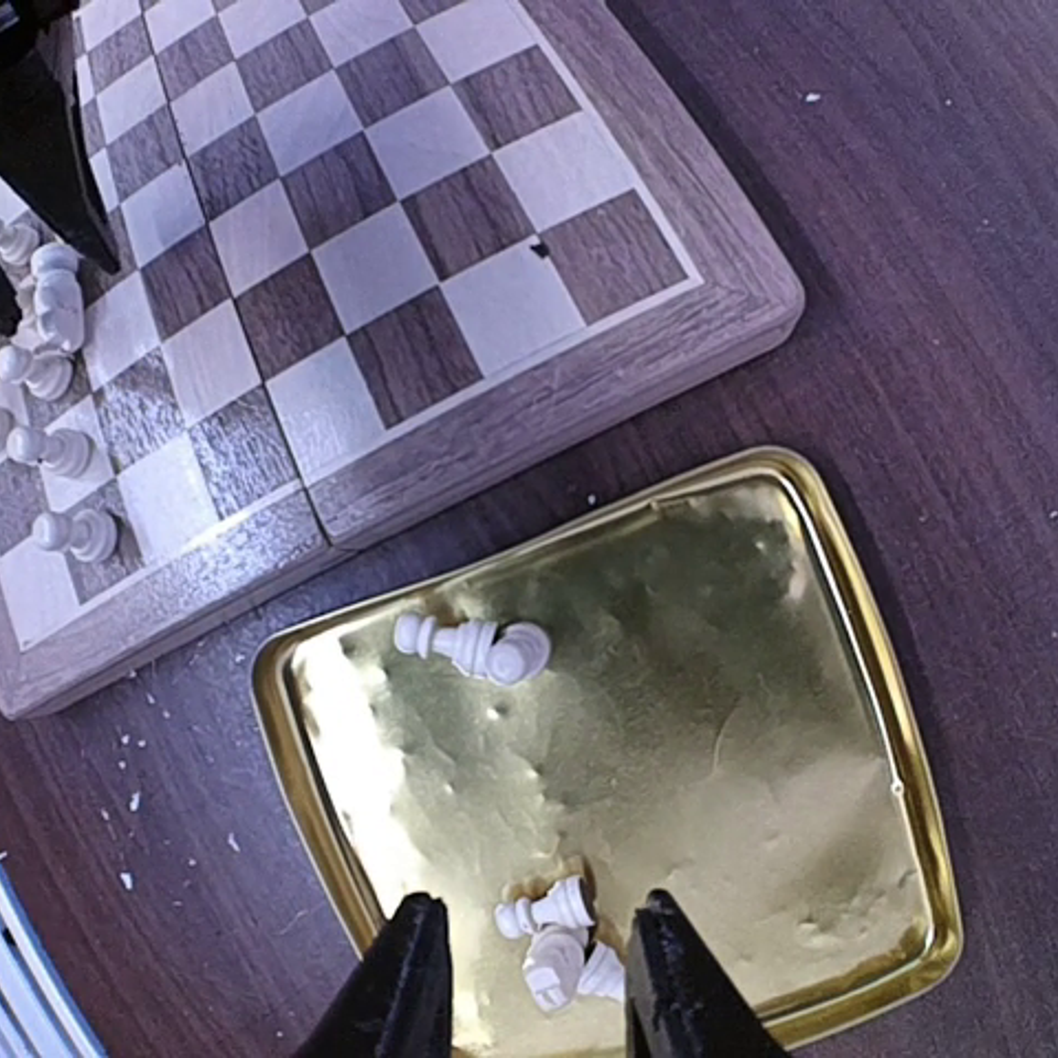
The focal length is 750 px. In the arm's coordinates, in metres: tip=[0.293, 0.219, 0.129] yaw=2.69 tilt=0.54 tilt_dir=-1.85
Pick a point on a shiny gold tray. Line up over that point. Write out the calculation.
Shiny gold tray: pixel (713, 748)
Where the gripper would land: (577, 762)
Offset right in the picture: about 0.039 m
Offset up in the picture: about 0.003 m
Picture right, in the arm's axes = (cos(yaw), sin(yaw)) = (cos(2.69), sin(2.69)) = (-0.900, 0.436)
Picture up, in the arm's axes = (-sin(yaw), cos(yaw)) = (-0.436, -0.900)
Move = offset right * picture right + offset up * picture up = 0.039 * (-0.900, 0.436) + 0.003 * (-0.436, -0.900) = (-0.036, 0.014) m
Target = tip + move = (0.293, 0.219) + (-0.036, 0.014) = (0.257, 0.233) m
Length of the move = sqrt((-0.036)^2 + 0.014^2) = 0.039 m
Lined up to begin with (within 0.02 m)? 0.039 >= 0.02, so no
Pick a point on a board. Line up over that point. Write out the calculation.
Board: pixel (433, 236)
Where the gripper would land: (577, 762)
Offset right in the picture: about -0.034 m
Offset up in the picture: about 0.147 m
Picture right, in the arm's axes = (cos(yaw), sin(yaw)) = (cos(2.69), sin(2.69)) = (-0.900, 0.436)
Picture up, in the arm's axes = (-sin(yaw), cos(yaw)) = (-0.436, -0.900)
Move = offset right * picture right + offset up * picture up = -0.034 * (-0.900, 0.436) + 0.147 * (-0.436, -0.900) = (-0.033, -0.147) m
Target = tip + move = (0.293, 0.219) + (-0.033, -0.147) = (0.260, 0.072) m
Length of the move = sqrt((-0.033)^2 + (-0.147)^2) = 0.151 m
Lined up to begin with (within 0.02 m)? 0.151 >= 0.02, so no
